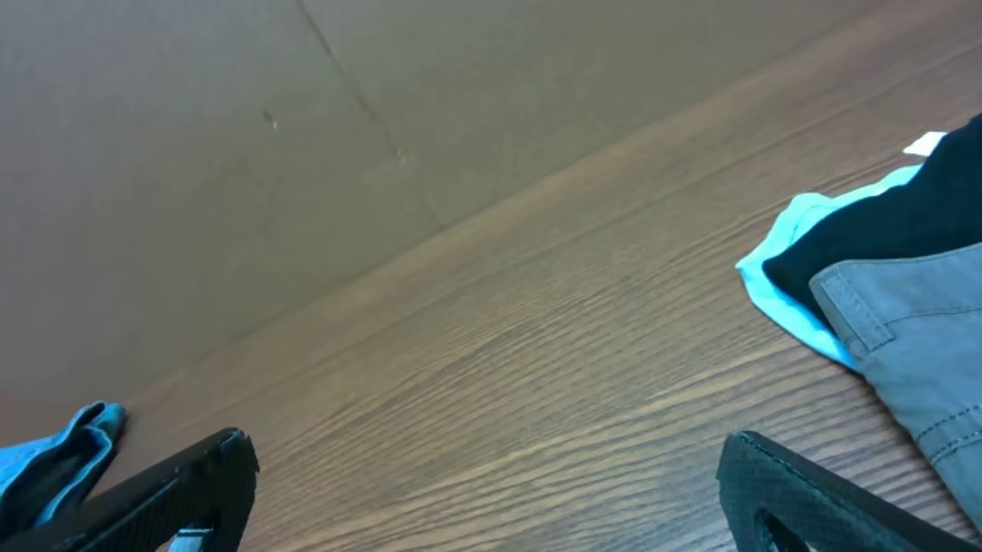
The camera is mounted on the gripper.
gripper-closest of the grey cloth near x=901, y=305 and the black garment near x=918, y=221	grey cloth
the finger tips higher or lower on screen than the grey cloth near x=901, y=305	lower
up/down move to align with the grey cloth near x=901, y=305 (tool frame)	1.7 inches down
